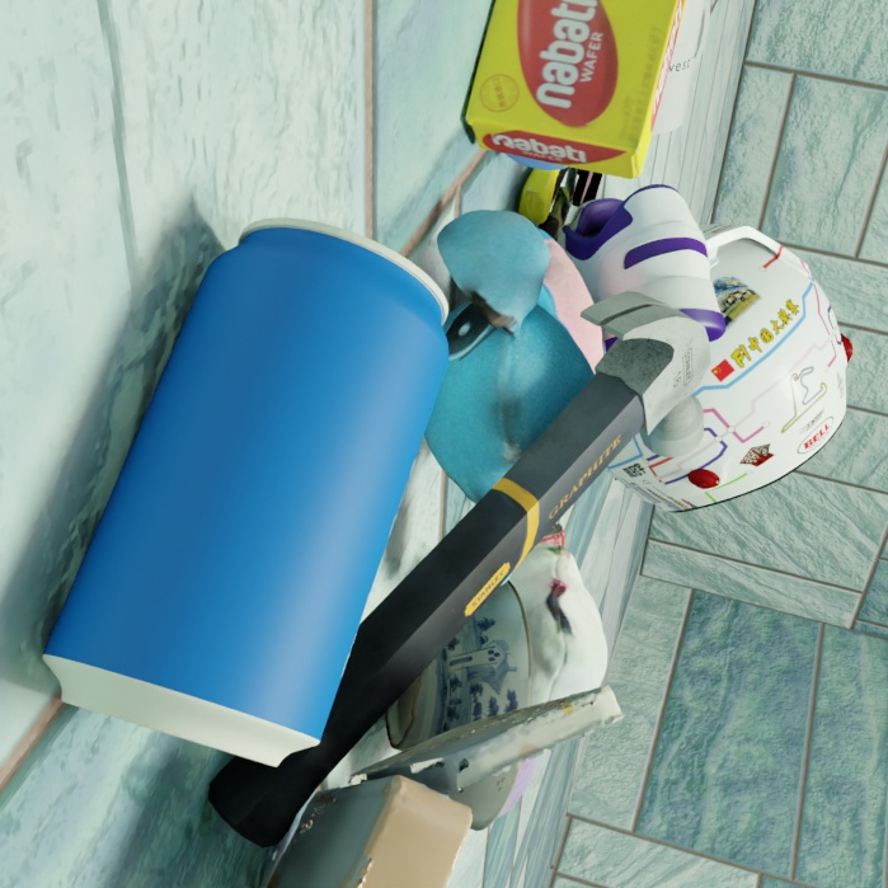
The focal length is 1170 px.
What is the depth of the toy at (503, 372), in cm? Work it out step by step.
Opposite edges: (492, 209), (475, 502)
Real size ~ 16.5 cm
Size in the image = sqrt((492 - 475)**2 + (502 - 209)**2) = 293 px
Distance from the camera = focal length * real size / size in the image = 1170 * 16.5 / 293 = 65.9 cm
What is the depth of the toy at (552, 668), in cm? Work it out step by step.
Opposite edges: (547, 542), (483, 828)
Real size ~ 19.8 cm
Size in the image = sqrt((547 - 483)**2 + (828 - 542)**2) = 293 px
Distance from the camera = focal length * real size / size in the image = 1170 * 19.8 / 293 = 79.1 cm
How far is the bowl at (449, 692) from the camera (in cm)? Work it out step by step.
Opposite edges: (519, 598), (389, 743)
Real size ~ 11.7 cm
Size in the image = sqrt((519 - 389)**2 + (743 - 598)**2) = 195 px
Distance from the camera = focal length * real size / size in the image = 1170 * 11.7 / 195 = 70.2 cm
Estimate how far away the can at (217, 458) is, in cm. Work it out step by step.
Opposite edges: (341, 230), (169, 734)
Real size ~ 15.7 cm
Size in the image = sqrt((341 - 169)**2 + (734 - 230)**2) = 533 px
Distance from the camera = focal length * real size / size in the image = 1170 * 15.7 / 533 = 34.5 cm
